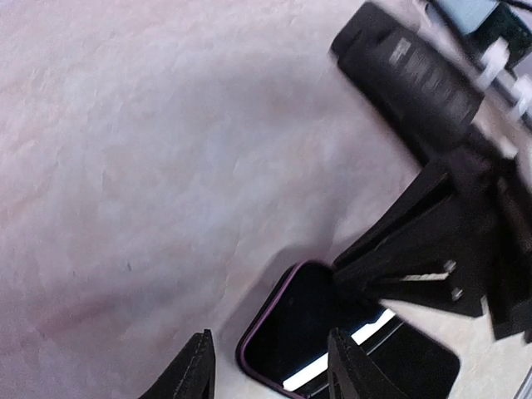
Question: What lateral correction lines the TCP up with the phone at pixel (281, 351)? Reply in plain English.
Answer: 0.007m to the right, roughly.

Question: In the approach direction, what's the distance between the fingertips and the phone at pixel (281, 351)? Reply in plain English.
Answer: That'd be 0.029m.

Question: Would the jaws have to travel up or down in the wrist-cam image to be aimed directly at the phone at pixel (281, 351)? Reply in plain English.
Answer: It's down.

